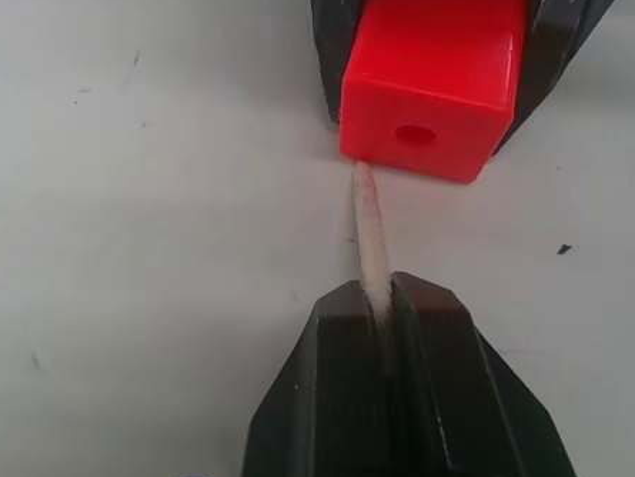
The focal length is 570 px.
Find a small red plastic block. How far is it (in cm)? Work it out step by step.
Position in the image: (431, 79)
Endpoints: (353, 52), (515, 84)
Apparent size = sqrt((515 - 353)^2 + (84 - 52)^2) = 165 px
Real size: about 2.7 cm
Depth = focal length * real size / apparent size = 570 * 2.7 / 165 = 9.3 cm
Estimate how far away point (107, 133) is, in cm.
12.1
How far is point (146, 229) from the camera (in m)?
0.114
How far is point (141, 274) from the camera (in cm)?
11.1
